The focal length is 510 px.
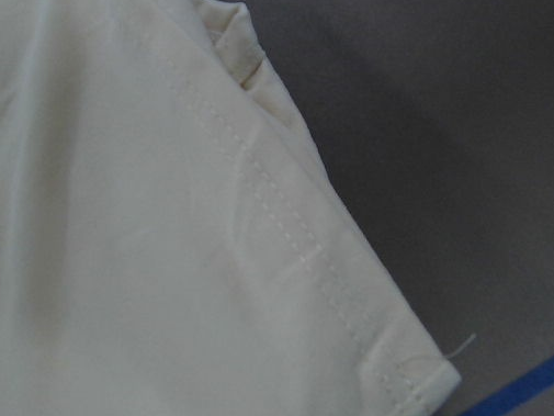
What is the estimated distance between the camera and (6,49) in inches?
8.89

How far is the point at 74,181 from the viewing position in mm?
217

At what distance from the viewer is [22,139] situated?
22.0cm

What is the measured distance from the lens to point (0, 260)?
22.1cm

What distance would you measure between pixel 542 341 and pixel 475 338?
0.026 metres

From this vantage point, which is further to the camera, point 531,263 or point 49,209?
point 49,209

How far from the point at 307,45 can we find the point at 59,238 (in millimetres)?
131

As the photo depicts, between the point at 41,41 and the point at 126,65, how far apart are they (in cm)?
4.3

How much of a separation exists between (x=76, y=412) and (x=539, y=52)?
0.234m

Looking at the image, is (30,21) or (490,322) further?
(30,21)

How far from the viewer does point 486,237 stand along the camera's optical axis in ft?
0.648

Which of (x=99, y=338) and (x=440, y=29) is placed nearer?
(x=440, y=29)

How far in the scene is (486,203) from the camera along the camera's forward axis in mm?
196

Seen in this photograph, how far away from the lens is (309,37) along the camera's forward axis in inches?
7.72

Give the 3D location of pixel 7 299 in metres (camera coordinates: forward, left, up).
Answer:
(0.220, 0.116, -0.039)

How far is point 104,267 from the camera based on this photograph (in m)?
0.213

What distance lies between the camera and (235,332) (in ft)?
0.613

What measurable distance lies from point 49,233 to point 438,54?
0.175 meters

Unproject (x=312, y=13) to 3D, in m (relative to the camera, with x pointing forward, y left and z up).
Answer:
(0.195, -0.014, 0.075)

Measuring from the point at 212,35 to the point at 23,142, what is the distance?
9.4 centimetres

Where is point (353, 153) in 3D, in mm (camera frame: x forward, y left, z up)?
(199, -30, 22)
